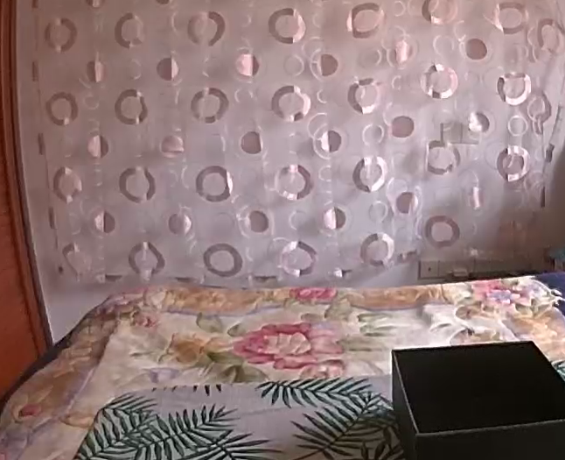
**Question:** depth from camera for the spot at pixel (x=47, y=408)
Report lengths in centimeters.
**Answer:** 93 cm.

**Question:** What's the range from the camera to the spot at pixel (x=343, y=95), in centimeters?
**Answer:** 217 cm.

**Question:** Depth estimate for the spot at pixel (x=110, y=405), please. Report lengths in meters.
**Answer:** 0.50 m.

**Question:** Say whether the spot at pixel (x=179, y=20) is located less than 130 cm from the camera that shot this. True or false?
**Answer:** False.

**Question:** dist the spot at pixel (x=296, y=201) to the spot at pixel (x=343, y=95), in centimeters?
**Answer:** 48 cm.

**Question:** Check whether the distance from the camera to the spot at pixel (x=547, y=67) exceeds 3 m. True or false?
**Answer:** False.

